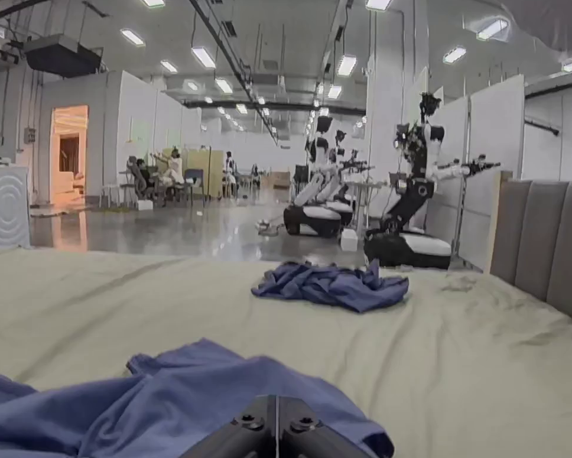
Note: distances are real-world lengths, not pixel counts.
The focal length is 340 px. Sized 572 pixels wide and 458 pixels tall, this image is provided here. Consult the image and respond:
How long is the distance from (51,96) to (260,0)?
512.8 cm

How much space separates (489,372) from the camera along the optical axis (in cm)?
42.3

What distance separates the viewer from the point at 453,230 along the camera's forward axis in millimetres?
3436

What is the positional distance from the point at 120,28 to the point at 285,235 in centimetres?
634.8

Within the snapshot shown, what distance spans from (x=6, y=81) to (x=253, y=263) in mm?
8235

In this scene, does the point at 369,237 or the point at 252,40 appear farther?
the point at 252,40

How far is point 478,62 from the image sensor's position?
6.679 metres

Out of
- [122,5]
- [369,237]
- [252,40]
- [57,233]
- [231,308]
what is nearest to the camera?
[231,308]

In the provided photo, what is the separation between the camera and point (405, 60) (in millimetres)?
5734

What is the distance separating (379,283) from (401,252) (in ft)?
5.854

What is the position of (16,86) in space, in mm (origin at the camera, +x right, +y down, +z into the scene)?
(-5850, -3323, 5439)

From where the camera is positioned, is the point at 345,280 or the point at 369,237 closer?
the point at 345,280

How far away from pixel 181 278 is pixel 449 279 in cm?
78.3

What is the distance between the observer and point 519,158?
221.8 cm

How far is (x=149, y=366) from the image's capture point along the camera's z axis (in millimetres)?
381

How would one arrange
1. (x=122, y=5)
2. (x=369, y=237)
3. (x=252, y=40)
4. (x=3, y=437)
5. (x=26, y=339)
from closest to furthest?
(x=3, y=437)
(x=26, y=339)
(x=369, y=237)
(x=122, y=5)
(x=252, y=40)

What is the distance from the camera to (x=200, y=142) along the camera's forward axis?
7386 millimetres

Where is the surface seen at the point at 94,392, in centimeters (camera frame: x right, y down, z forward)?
(-19.4, 16.1, 27.4)

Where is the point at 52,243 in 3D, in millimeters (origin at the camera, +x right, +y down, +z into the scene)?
(-2641, 104, 3219)

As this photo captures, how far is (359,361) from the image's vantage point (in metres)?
0.465

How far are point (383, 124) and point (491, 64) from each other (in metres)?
3.917

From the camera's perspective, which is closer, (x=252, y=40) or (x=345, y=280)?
(x=345, y=280)

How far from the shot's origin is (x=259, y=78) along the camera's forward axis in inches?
298.24
